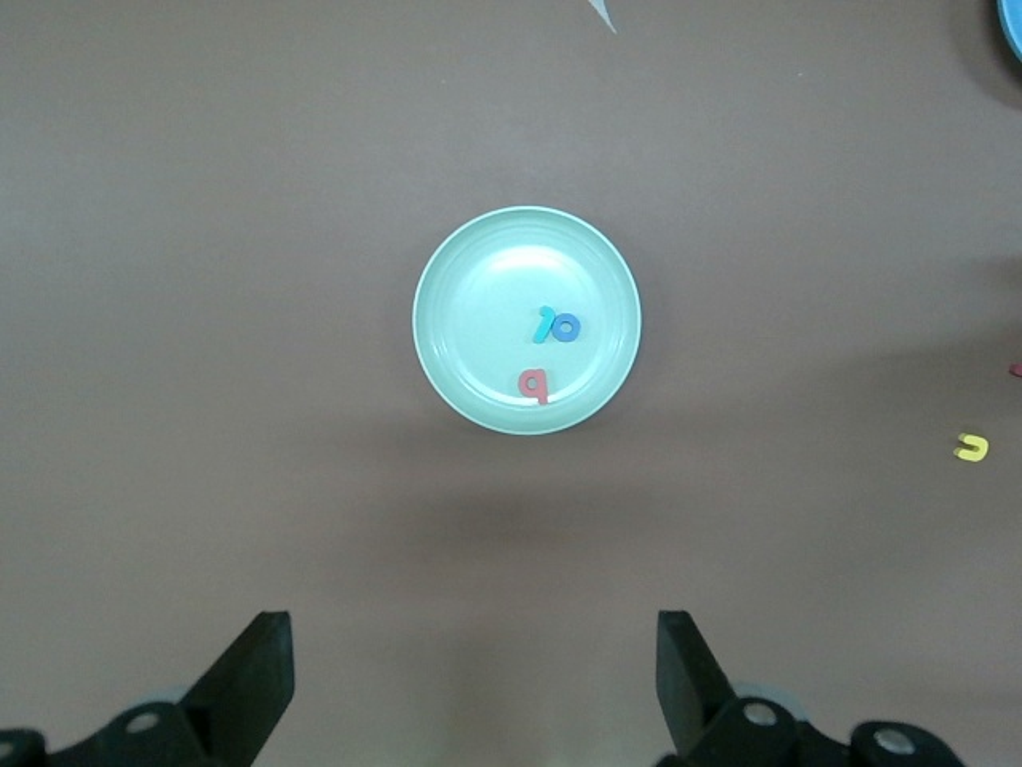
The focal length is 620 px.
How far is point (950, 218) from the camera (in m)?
0.536
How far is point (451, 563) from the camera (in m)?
0.605
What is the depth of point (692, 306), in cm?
55.5
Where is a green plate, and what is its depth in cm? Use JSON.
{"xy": [527, 315], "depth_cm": 55.4}
